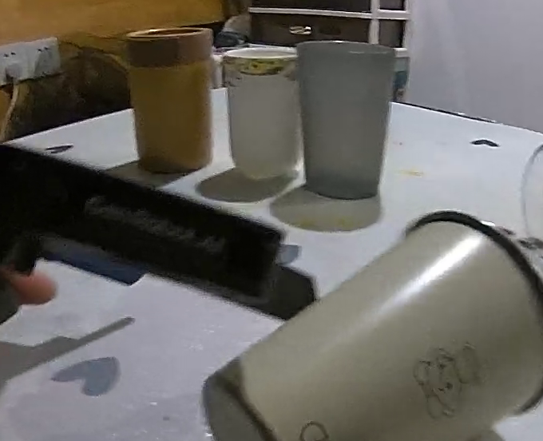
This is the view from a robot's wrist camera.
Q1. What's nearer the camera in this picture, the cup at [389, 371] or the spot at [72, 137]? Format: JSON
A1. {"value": "cup at [389, 371]"}

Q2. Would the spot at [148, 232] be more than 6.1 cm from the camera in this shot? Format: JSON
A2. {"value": true}

